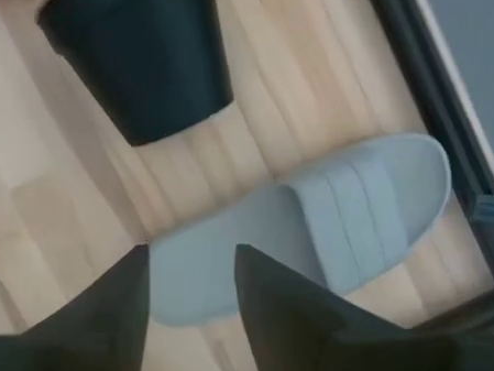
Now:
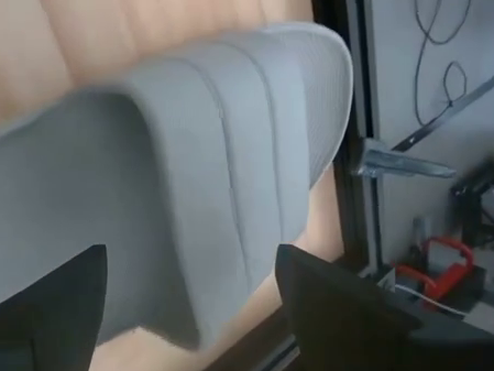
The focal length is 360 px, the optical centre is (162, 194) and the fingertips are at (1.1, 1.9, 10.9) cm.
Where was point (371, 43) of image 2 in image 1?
[475, 144]
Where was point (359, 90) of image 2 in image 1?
[466, 168]
